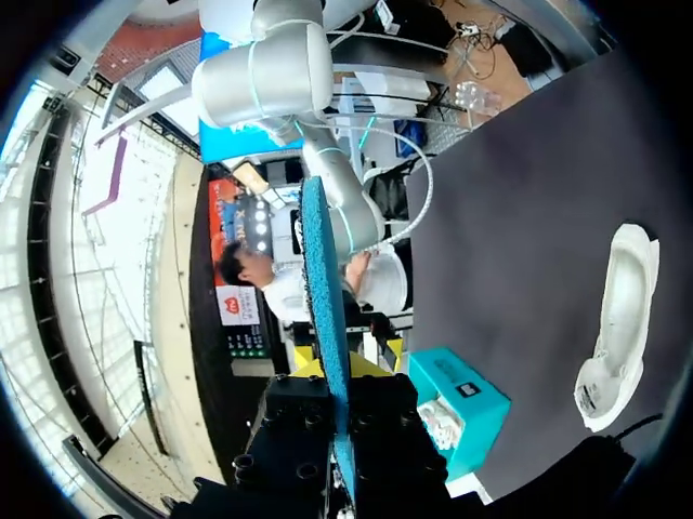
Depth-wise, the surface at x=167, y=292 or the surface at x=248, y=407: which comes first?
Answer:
surface at x=167, y=292
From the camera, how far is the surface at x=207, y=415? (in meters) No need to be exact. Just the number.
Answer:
4.0
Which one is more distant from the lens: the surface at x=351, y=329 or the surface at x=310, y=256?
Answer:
surface at x=351, y=329
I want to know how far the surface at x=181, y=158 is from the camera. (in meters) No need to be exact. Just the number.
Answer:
4.2
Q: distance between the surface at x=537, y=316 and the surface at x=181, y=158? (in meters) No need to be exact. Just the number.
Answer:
6.5
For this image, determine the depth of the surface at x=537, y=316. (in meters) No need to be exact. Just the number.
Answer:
0.3
